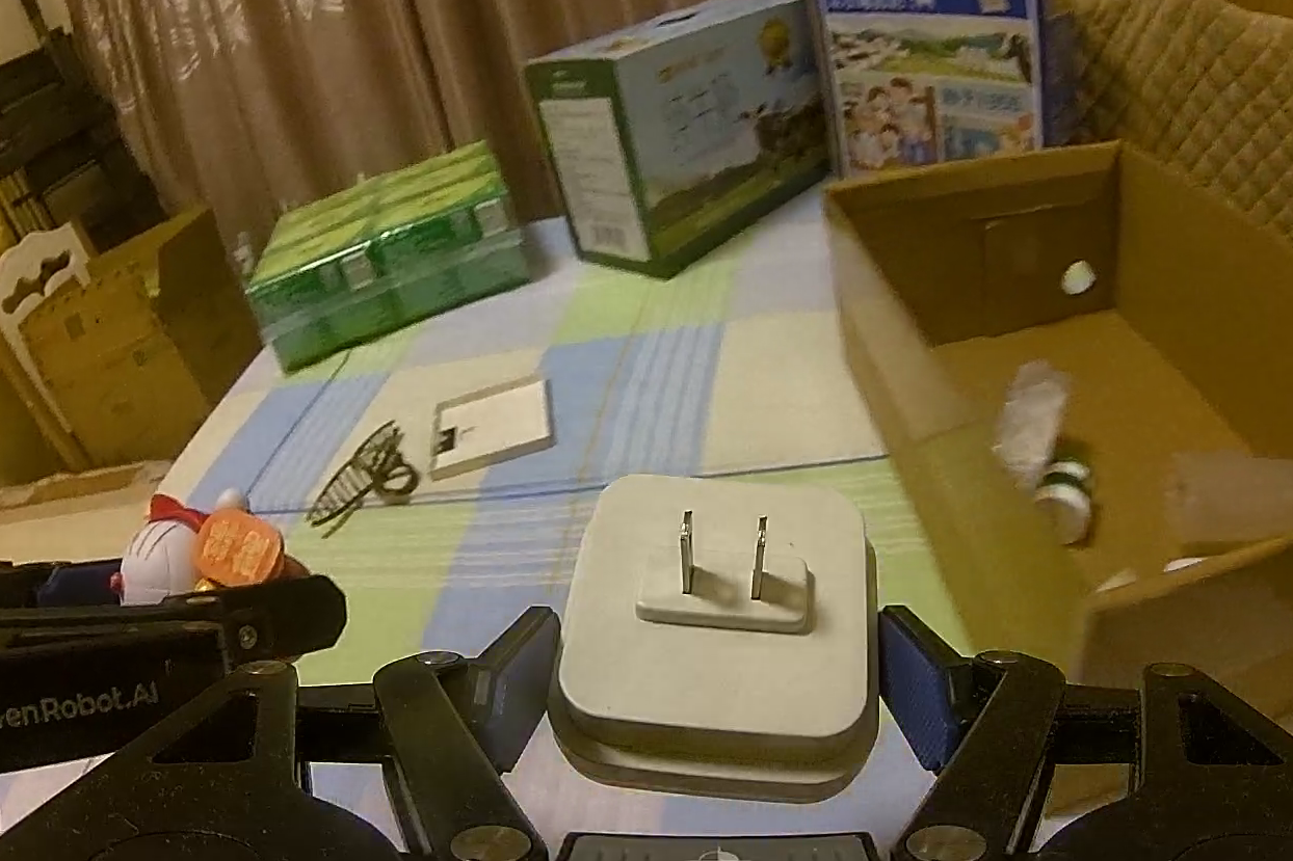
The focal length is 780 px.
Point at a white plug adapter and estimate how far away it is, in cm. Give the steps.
Pixel: (716, 666)
Endpoints: (562, 625), (873, 650)
Span in pixels = √((873 − 562)² + (650 − 625)²) = 312 px
Real span ≈ 5.0 cm
Depth = focal length × real span / span in pixels = 780 × 5.0 / 312 = 12.5 cm
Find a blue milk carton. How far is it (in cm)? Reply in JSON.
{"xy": [947, 14], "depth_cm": 57.8}
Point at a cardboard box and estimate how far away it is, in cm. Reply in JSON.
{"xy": [1207, 338], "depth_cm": 40.2}
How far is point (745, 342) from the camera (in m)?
0.571
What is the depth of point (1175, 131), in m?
0.670
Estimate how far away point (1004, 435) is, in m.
0.354
